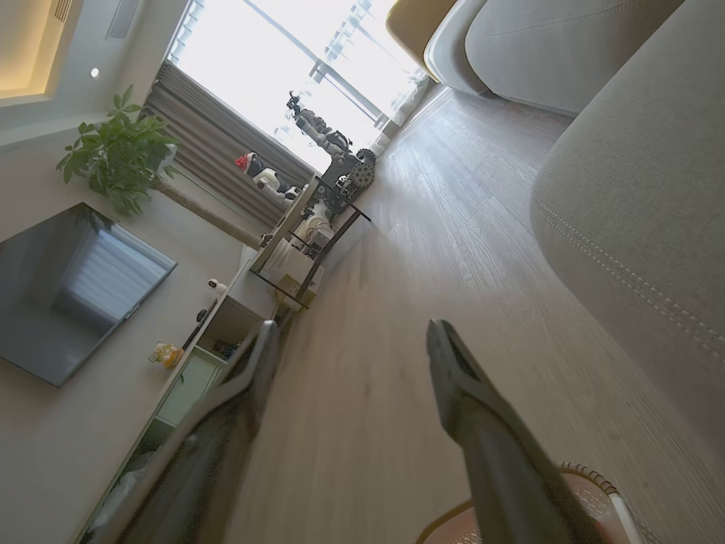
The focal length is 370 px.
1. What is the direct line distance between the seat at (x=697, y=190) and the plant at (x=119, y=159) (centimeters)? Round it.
roughly 395 cm
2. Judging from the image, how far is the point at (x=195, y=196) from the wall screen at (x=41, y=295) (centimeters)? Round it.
roughly 195 cm
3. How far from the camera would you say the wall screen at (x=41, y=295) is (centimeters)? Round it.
roughly 206 cm
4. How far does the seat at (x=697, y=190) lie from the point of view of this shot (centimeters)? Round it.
roughly 23 cm
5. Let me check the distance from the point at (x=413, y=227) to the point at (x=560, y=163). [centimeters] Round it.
roughly 139 cm
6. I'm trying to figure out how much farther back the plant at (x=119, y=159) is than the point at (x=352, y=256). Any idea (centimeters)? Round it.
roughly 84 cm
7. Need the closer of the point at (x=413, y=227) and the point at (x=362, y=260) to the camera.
the point at (x=413, y=227)
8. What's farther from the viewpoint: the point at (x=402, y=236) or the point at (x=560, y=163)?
the point at (x=402, y=236)
